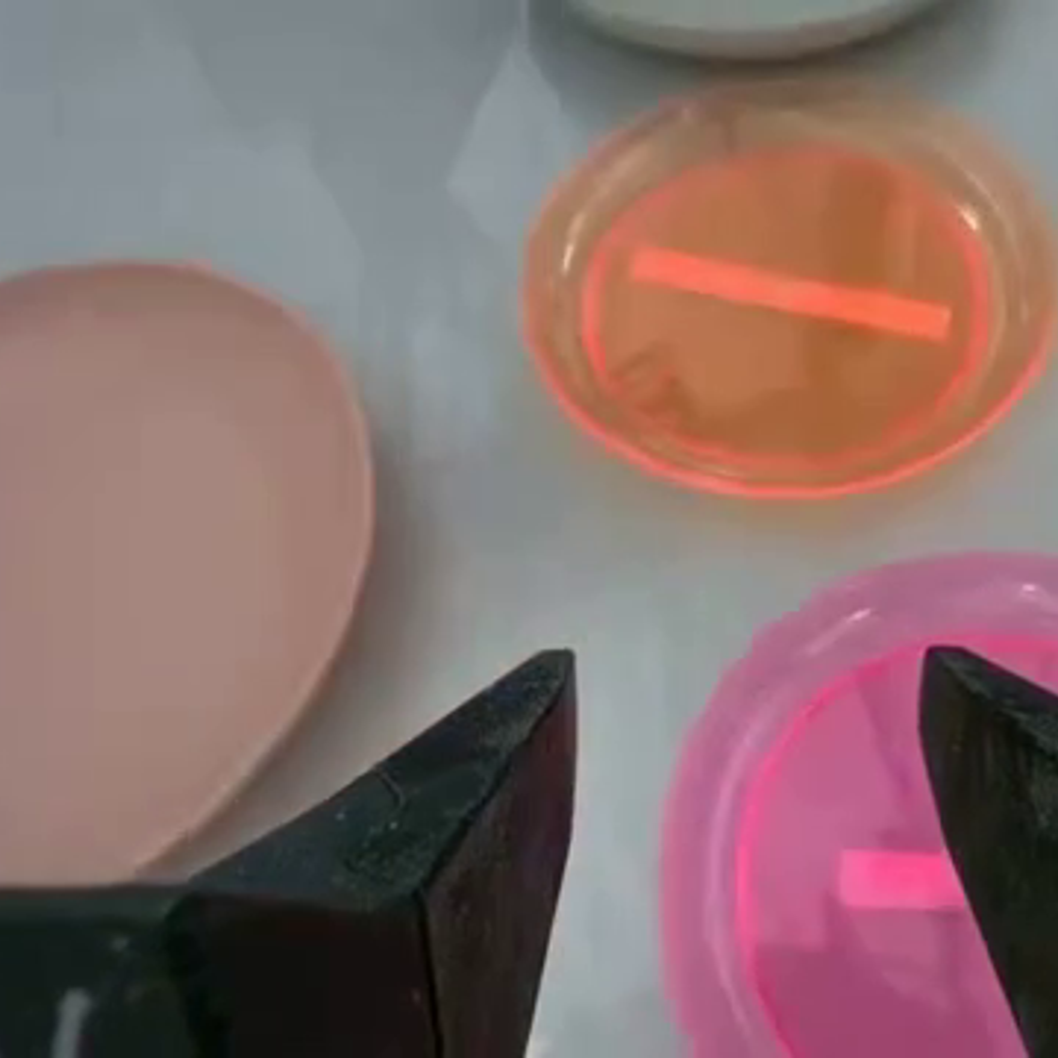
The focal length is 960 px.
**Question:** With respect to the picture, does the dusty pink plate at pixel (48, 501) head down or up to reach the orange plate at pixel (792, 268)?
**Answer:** up

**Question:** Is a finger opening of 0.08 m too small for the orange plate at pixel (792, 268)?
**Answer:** yes

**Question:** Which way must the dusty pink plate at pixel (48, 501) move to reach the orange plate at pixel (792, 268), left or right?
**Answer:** right

